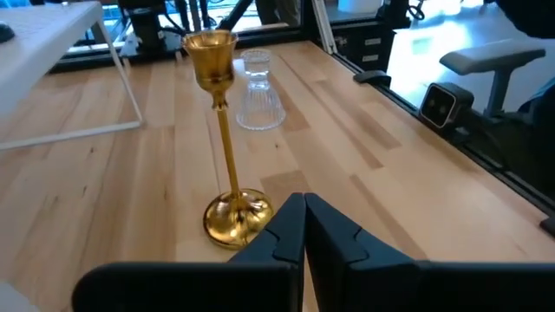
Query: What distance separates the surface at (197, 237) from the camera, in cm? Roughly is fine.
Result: 25 cm
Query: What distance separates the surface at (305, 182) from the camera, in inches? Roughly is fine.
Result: 12 in
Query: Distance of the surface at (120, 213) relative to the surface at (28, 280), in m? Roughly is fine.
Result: 0.08 m
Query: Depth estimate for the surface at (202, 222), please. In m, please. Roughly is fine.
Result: 0.26 m
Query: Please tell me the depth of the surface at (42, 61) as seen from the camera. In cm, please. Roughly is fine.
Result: 18 cm
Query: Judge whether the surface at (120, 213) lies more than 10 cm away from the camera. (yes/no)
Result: yes
